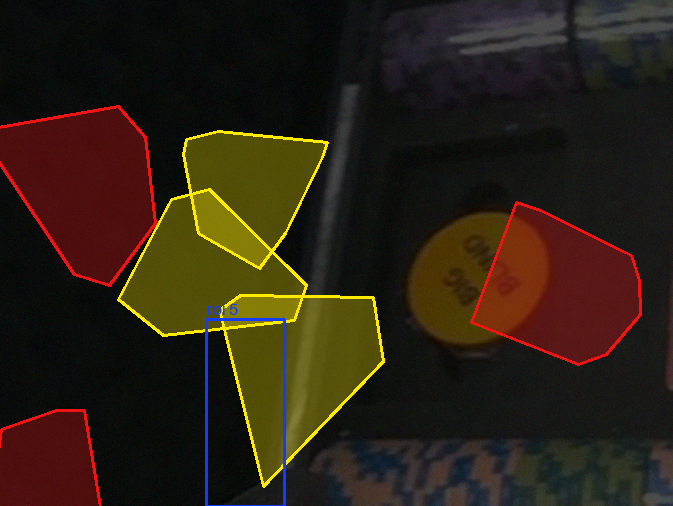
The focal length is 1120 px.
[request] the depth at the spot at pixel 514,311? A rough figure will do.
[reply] 14 in
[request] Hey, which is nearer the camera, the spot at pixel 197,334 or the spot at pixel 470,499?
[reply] the spot at pixel 470,499
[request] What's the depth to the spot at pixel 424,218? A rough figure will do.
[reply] 15 in
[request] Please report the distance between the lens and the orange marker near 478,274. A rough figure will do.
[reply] 15 in
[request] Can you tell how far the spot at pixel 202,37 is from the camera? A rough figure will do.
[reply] 15 in
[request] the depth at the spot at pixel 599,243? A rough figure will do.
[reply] 13 in
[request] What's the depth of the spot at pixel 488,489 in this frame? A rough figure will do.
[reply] 12 in
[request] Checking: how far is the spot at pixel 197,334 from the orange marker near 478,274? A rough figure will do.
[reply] 4 in
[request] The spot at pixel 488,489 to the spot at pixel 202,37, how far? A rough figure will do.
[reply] 7 in
